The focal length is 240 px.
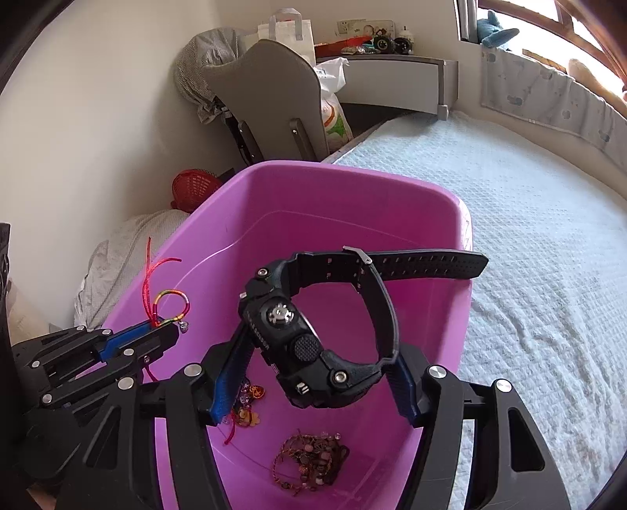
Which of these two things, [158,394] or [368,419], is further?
[368,419]

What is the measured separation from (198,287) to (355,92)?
0.854m

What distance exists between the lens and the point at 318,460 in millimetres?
210

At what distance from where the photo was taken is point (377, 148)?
59.2 centimetres

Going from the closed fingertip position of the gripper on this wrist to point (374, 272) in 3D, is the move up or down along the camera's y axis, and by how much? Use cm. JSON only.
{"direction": "up", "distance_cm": 3.4}

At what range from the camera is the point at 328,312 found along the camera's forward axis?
327mm

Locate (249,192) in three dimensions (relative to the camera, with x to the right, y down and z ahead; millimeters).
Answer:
(-78, -90, 269)

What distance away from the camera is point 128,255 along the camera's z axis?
669 mm

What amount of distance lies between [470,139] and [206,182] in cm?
98.3

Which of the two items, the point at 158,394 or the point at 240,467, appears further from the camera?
the point at 240,467

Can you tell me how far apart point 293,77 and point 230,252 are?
0.511 meters

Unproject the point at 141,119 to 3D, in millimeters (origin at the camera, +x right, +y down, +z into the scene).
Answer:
(-765, -652, 698)

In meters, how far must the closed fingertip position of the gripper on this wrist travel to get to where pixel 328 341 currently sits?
0.181

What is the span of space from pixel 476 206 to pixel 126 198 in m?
1.284

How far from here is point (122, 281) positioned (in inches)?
25.33

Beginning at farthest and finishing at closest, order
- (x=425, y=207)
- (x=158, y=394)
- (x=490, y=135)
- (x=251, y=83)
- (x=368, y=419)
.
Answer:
(x=490, y=135), (x=251, y=83), (x=368, y=419), (x=425, y=207), (x=158, y=394)

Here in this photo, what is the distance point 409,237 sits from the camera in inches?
9.30

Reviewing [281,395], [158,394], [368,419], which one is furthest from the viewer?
[281,395]

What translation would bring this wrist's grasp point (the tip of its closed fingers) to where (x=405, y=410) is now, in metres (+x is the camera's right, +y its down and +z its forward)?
(0.030, 0.013, -0.060)

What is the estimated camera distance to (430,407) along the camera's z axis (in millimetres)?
61

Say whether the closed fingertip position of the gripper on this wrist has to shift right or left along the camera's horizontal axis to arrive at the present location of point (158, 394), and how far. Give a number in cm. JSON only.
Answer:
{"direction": "left", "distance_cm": 5.6}

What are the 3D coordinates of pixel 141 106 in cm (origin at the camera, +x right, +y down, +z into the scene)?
(-76.2, -70.9, 66.5)

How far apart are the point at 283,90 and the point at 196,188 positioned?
52.5 cm

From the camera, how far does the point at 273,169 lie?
0.852 feet

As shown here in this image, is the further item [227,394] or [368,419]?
[368,419]

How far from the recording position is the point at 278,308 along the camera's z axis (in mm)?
89

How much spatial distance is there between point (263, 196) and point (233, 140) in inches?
42.25
